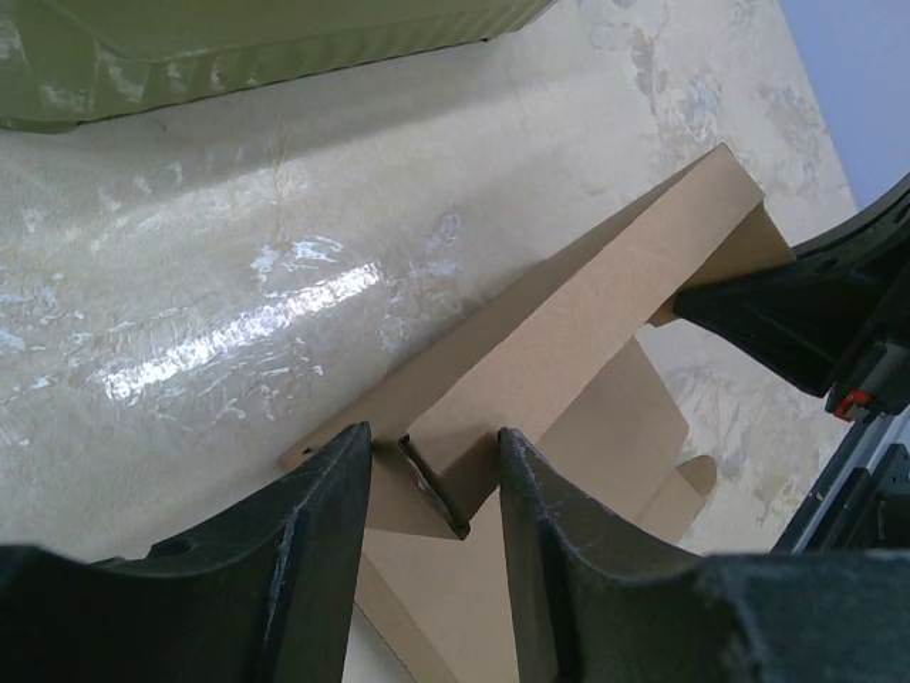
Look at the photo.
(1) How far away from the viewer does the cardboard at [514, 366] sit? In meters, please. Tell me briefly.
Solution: 0.155 m.
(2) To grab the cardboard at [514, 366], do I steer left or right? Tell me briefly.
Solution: Right.
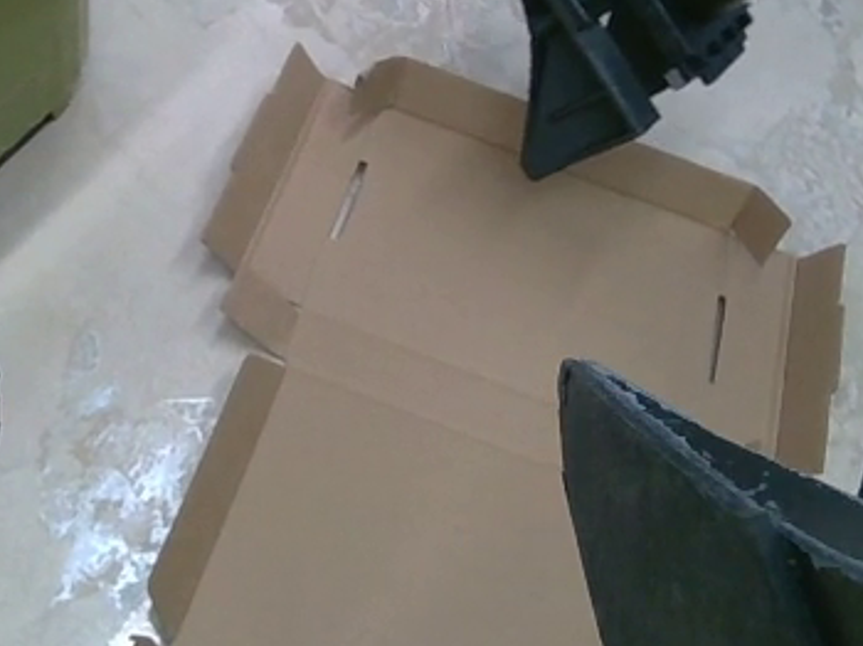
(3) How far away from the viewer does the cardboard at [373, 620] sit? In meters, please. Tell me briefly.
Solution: 0.383 m.
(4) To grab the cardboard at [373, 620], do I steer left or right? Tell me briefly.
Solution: Right.
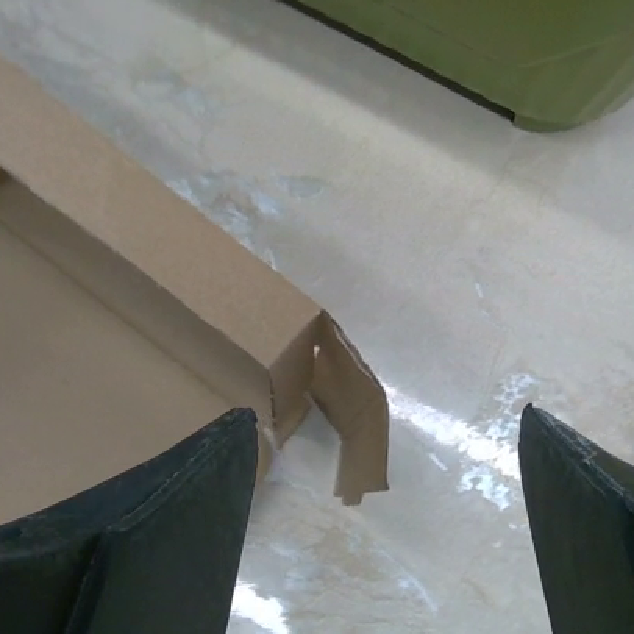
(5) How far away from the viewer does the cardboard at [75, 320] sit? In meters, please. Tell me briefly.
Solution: 0.319 m.
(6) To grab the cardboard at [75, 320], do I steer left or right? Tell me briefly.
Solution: Left.
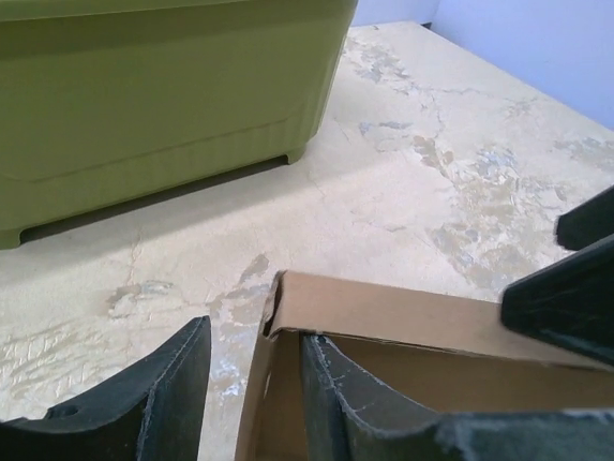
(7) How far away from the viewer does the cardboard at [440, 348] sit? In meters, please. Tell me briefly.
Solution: 0.134 m.
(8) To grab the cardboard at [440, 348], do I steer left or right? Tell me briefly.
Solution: Right.
